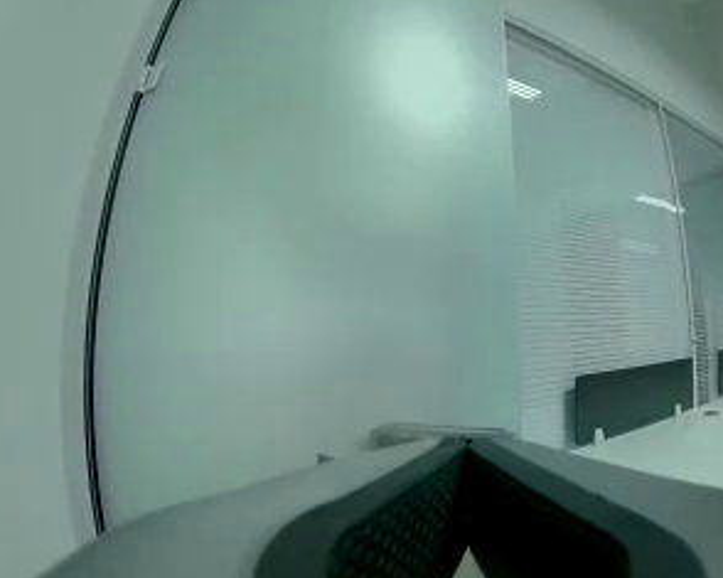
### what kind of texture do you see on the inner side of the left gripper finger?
it has a dark surface with a grid of small bumps or dots.

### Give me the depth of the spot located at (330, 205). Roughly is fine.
Looking through the camera, the spot located at (330, 205) is about 900 mm away.

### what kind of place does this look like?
it looks like an office with glass partitions and white walls.

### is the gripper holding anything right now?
no, nothing visible

